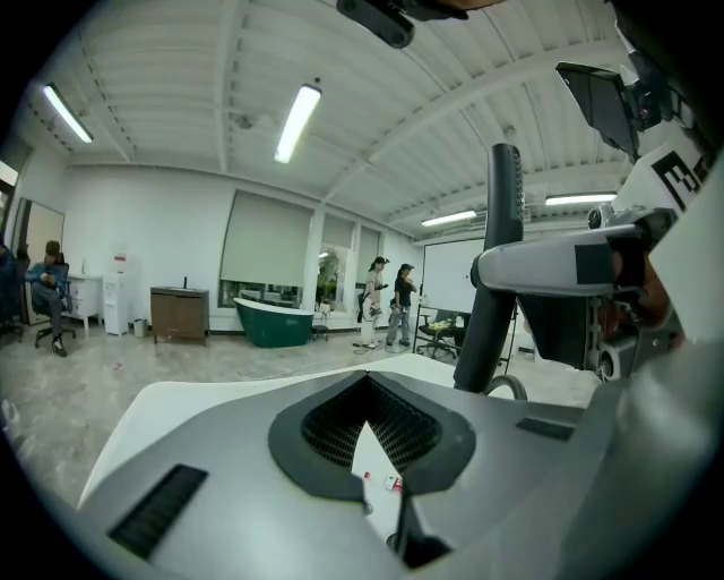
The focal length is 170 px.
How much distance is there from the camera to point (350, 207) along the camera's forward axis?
339.0 centimetres

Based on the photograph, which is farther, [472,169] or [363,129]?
[472,169]

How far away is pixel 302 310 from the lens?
9.045 feet

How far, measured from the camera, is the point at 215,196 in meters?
2.068

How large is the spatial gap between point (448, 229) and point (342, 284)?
3.026 meters

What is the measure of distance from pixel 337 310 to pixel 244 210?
106.57 inches

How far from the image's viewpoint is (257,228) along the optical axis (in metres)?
2.622

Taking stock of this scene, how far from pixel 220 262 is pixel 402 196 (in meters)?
3.434

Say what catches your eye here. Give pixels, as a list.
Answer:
- point (364, 380)

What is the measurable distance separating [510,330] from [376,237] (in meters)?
3.586

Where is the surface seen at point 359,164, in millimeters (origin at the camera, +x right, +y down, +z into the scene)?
(-70, -1708, 2065)

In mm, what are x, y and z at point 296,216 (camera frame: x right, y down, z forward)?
(-1308, -1381, 3052)

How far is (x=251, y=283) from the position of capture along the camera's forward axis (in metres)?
2.668

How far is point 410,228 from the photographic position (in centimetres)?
446.0

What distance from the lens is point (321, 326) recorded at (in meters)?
2.999

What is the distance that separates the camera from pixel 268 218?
2.723 metres

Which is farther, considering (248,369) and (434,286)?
(434,286)

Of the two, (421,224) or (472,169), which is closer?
(472,169)
